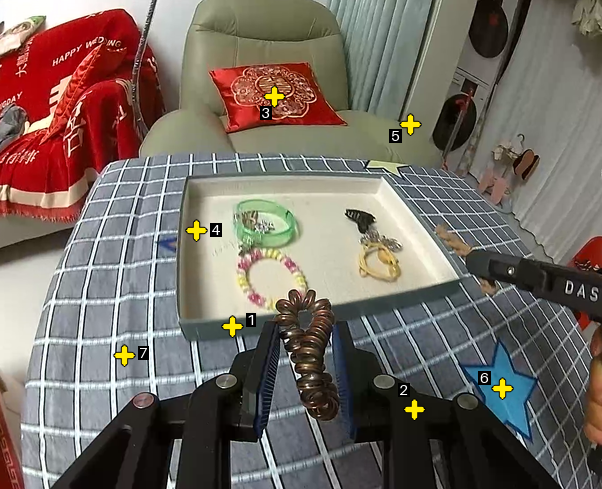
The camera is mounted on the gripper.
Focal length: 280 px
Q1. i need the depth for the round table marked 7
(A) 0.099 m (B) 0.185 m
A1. (B) 0.185 m

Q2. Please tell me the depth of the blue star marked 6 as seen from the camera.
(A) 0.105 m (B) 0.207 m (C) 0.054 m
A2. (B) 0.207 m

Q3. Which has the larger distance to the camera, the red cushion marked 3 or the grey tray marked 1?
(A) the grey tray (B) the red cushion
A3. (B) the red cushion

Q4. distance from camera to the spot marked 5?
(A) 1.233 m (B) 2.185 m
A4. (A) 1.233 m

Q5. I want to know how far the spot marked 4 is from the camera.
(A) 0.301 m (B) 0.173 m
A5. (A) 0.301 m

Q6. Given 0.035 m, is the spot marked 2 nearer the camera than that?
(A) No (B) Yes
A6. (A) No

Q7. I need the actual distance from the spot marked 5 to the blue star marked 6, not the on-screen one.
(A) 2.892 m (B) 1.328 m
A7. (B) 1.328 m

